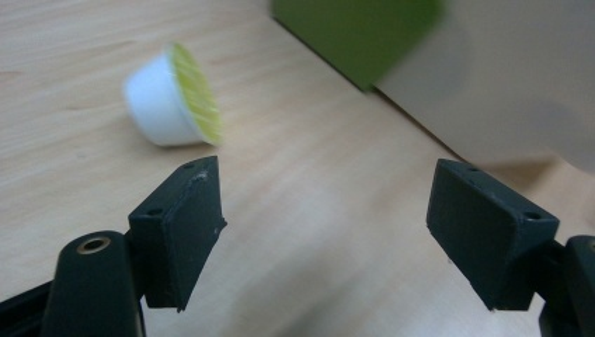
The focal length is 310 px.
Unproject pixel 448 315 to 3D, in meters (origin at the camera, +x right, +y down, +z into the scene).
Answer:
(0.065, 0.063, 0.131)

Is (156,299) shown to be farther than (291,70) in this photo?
No

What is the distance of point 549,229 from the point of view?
6.5 cm

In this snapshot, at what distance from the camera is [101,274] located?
0.056 metres

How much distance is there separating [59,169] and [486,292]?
190mm

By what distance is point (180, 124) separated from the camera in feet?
0.478

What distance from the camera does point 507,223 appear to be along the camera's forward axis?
6.9cm

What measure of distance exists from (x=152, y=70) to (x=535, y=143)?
181 mm

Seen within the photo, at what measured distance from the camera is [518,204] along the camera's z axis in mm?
71

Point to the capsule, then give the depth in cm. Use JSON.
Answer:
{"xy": [173, 96], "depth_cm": 13.9}

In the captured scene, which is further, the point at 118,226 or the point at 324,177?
the point at 324,177

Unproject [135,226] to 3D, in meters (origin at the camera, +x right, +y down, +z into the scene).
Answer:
(-0.035, 0.013, 0.065)

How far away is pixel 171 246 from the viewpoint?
6.8 centimetres

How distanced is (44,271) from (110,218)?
0.032 meters

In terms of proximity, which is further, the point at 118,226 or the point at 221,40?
the point at 221,40

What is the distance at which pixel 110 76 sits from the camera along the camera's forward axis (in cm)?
20.1

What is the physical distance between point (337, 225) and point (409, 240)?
36 millimetres

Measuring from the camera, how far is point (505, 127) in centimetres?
14.5
